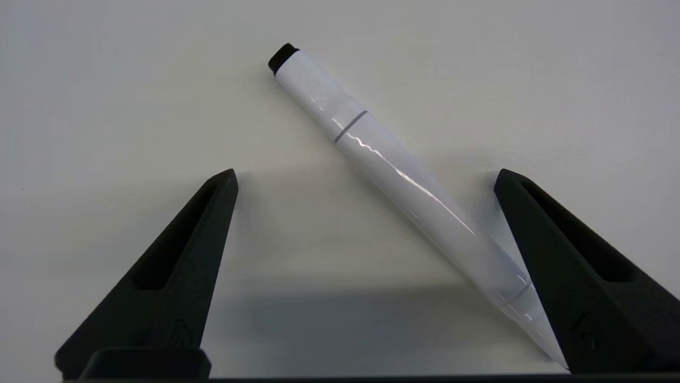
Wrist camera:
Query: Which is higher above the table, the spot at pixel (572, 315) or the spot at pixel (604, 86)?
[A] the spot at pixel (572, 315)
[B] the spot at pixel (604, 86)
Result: A
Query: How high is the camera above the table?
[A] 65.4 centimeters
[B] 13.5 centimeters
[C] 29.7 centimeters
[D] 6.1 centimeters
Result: B
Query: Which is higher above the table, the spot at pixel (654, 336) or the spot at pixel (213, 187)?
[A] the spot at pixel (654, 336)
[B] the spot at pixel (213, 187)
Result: A
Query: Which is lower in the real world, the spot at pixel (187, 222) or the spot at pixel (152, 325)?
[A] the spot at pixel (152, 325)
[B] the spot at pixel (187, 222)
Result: B
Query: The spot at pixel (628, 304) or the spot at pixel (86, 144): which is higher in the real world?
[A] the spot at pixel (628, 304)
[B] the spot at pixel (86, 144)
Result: A
